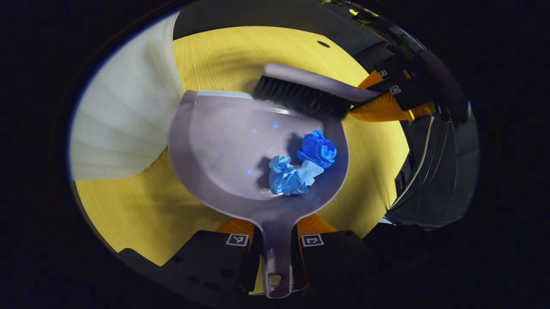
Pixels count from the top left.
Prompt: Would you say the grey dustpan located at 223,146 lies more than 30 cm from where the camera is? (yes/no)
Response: no

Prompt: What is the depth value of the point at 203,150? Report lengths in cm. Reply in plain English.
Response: From where the picture was taken, the point at 203,150 is about 13.3 cm away.

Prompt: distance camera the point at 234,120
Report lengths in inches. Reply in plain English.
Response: The point at 234,120 has a depth from the camera of 5.9 in.

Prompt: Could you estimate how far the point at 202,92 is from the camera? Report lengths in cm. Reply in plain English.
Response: The point at 202,92 is at a depth of 13.1 cm.

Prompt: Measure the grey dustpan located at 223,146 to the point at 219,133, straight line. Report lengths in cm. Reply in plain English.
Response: A straight line from the grey dustpan located at 223,146 to the point at 219,133 would be 1.7 cm long.

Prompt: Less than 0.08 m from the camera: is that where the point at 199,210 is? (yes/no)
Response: no

